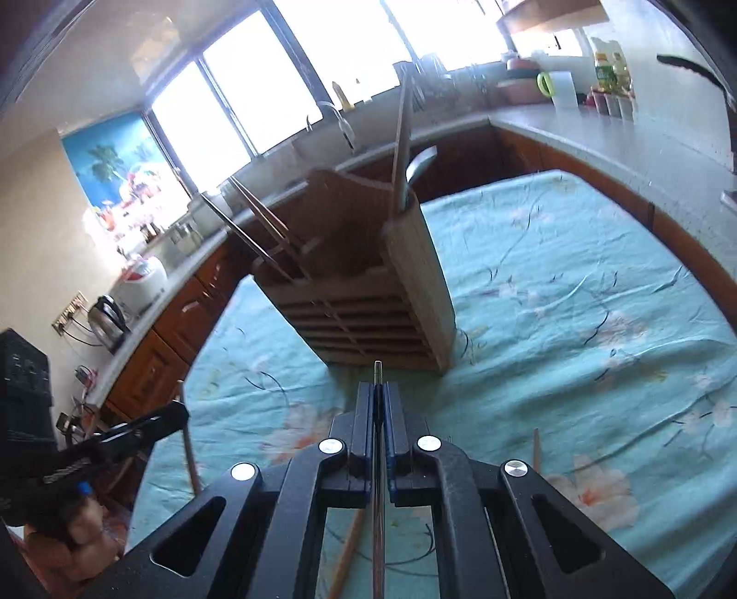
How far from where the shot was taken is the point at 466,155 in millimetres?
1000

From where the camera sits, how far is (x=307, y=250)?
0.670ft

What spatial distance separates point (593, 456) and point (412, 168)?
232 millimetres

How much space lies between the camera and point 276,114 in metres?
1.52

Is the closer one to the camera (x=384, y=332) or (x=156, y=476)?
(x=384, y=332)

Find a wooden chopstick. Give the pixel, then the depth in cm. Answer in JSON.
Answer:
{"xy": [535, 447], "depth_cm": 15.7}

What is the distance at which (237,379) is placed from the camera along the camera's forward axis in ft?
1.20

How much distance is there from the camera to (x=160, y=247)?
1.41 m

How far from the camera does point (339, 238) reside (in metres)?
0.22

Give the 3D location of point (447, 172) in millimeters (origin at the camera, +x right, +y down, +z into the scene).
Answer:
(311, -613, 1070)

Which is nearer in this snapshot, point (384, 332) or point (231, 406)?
point (384, 332)

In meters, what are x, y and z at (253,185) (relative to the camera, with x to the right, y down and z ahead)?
(-0.843, -0.909, 1.703)

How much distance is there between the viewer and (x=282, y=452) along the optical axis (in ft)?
0.81

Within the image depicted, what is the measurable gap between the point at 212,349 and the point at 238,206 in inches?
65.84

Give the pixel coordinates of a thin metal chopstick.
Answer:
[378,484]

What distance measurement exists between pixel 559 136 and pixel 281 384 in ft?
2.38

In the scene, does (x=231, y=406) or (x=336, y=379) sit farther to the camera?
(x=231, y=406)

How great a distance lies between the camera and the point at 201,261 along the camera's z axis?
118.5 centimetres

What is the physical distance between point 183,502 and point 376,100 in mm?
1809
